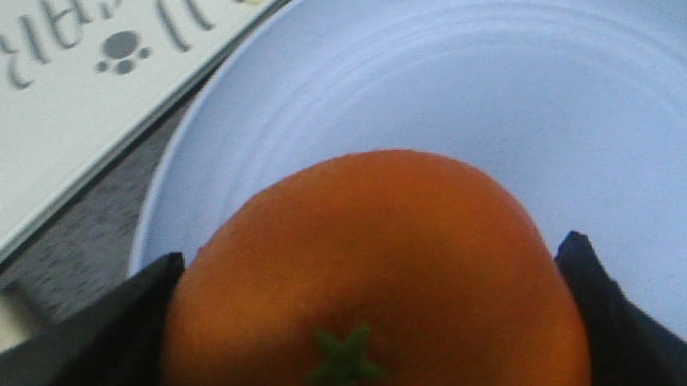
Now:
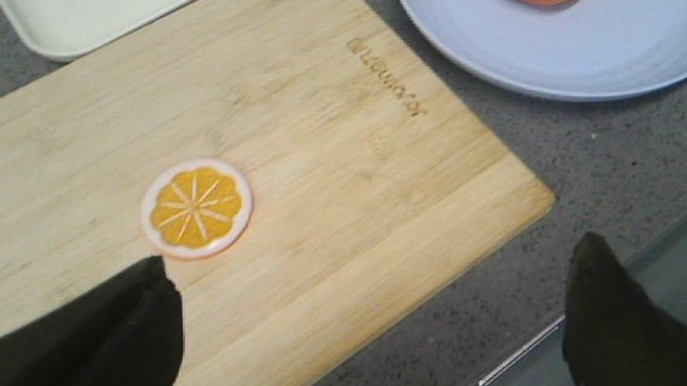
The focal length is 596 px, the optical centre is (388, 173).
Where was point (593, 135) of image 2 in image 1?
out of view
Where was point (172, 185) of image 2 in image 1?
out of view
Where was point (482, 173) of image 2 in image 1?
out of view
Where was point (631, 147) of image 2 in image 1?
out of view
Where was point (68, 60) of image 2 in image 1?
out of view
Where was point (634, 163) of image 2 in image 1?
out of view
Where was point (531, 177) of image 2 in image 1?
out of view
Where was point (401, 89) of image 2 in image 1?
out of view
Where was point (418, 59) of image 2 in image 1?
out of view
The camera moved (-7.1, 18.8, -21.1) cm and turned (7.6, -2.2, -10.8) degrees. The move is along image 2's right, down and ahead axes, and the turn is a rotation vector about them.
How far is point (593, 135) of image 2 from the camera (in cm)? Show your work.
In image 1: out of view, so can't triangulate
Depth ~ 34.6 cm
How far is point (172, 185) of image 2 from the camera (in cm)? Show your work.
In image 1: out of view, so can't triangulate
Depth ~ 32.1 cm
